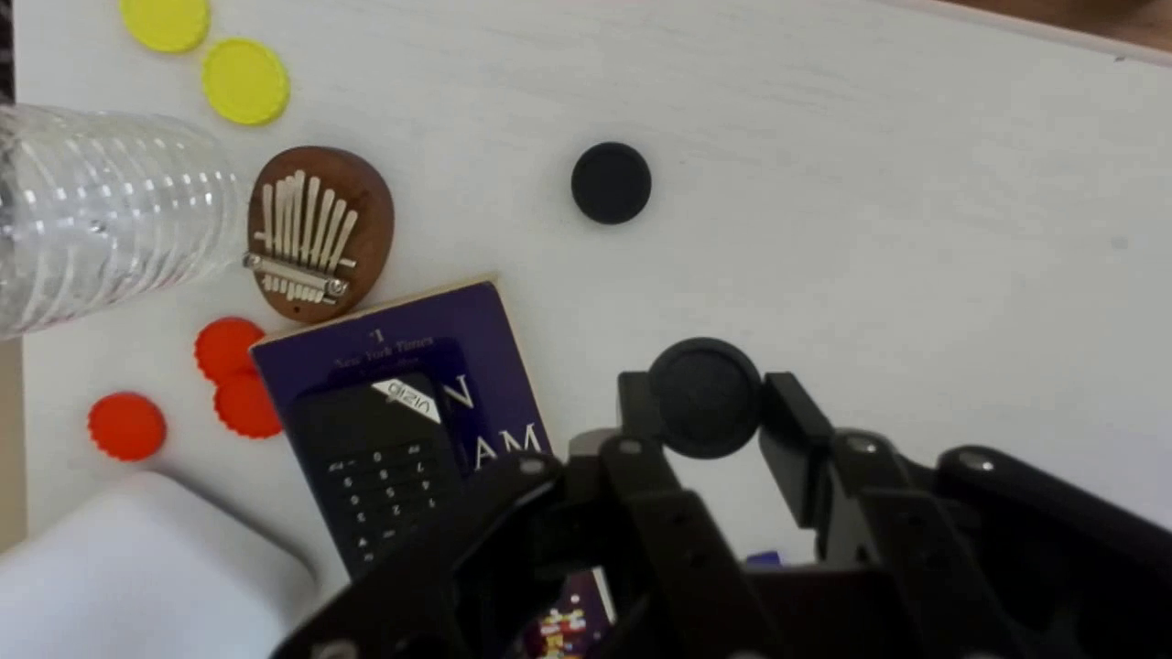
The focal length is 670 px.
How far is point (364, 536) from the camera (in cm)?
25.3
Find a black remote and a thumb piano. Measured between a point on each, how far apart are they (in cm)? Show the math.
Black remote: pixel (393, 475), depth ≈ 24.5 cm
Thumb piano: pixel (366, 211), depth ≈ 25.6 cm
Gap across the image ≈ 9.9 cm
Depth gap = 25.6 - 24.5 = 1.1 cm
Total distance = √(gap across the image² + depth gap²) = √(9.9² + 1.1²) = 10.0 cm
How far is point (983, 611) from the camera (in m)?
0.077
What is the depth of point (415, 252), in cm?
27.6
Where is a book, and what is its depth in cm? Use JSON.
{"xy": [494, 367], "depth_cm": 25.6}
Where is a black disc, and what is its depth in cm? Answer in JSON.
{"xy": [704, 392], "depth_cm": 16.9}
